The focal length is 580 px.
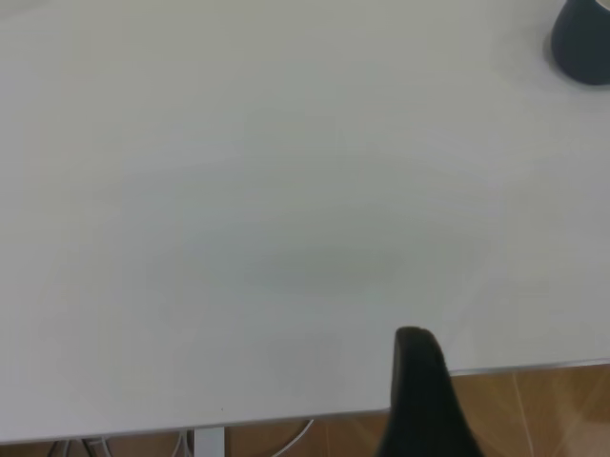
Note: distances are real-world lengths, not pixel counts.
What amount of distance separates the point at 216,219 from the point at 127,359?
0.138m

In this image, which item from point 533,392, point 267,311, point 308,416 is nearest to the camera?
point 308,416

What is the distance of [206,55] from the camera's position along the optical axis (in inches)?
23.77

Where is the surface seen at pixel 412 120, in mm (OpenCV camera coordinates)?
(97, -111, 562)

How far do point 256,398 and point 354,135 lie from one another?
25.9 cm

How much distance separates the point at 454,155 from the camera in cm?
54.2

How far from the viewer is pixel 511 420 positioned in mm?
1329

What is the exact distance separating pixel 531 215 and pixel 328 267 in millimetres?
183

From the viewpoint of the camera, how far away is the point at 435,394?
9.6 cm

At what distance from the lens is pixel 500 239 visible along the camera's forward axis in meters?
0.500

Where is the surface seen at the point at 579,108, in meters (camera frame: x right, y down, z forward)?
(0.257, -0.123, 0.565)

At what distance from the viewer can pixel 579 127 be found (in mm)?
554

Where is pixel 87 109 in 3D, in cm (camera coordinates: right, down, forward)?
(-21.8, -12.3, 57.3)

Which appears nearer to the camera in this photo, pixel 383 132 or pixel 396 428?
pixel 396 428

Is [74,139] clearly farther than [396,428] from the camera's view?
Yes

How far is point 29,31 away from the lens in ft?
2.041

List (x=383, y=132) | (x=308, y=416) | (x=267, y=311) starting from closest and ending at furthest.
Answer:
(x=308, y=416) → (x=267, y=311) → (x=383, y=132)

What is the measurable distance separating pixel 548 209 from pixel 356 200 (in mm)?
166

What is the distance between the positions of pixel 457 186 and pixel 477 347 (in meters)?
0.149

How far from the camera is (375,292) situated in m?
0.480

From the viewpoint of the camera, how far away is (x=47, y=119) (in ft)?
1.863

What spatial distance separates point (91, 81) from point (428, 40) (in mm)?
345

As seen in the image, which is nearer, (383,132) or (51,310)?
(51,310)
